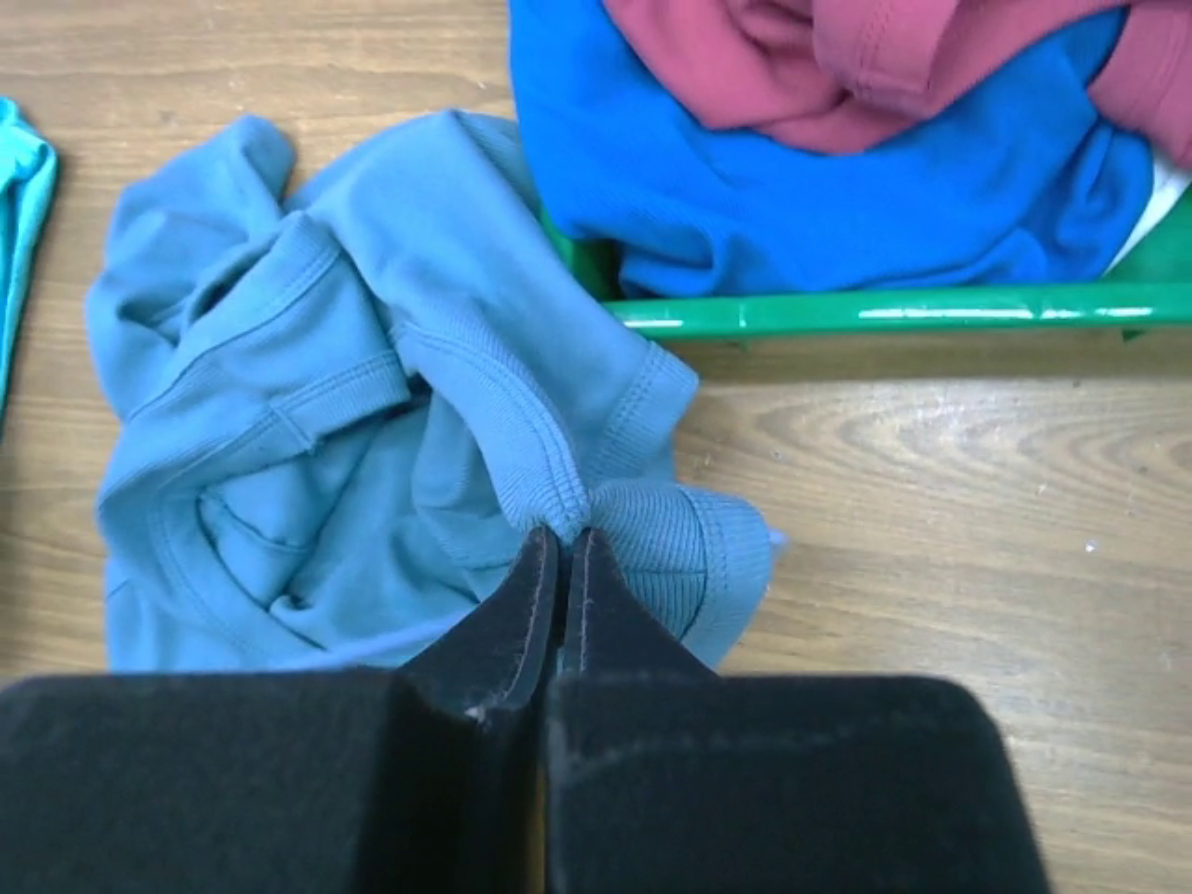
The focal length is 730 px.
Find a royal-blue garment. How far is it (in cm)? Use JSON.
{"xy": [1015, 187], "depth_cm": 22.7}
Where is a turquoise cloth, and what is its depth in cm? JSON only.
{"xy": [30, 162], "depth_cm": 34.2}
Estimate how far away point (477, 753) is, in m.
0.05
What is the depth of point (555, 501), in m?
0.15
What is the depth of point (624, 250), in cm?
24.5
